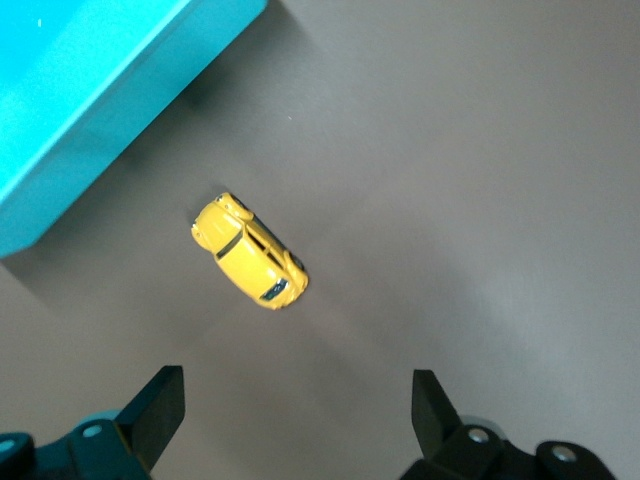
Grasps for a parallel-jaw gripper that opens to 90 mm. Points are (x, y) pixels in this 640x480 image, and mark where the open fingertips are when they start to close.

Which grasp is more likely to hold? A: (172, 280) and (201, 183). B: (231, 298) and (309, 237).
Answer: B

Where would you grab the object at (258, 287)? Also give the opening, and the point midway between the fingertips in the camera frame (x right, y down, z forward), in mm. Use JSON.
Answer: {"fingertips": [[230, 285], [288, 233]], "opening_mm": 68, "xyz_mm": [-53, 13, 325]}

